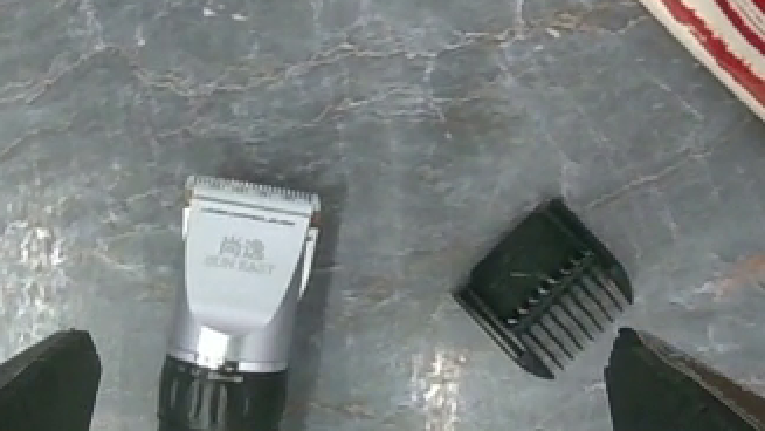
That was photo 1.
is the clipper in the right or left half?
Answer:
left
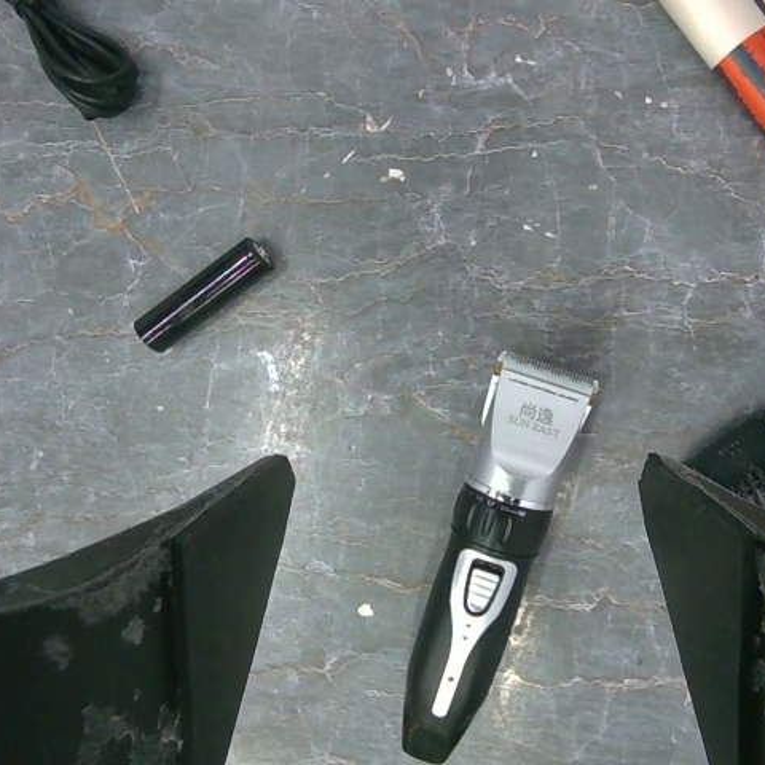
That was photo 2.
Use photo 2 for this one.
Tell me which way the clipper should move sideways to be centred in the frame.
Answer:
left
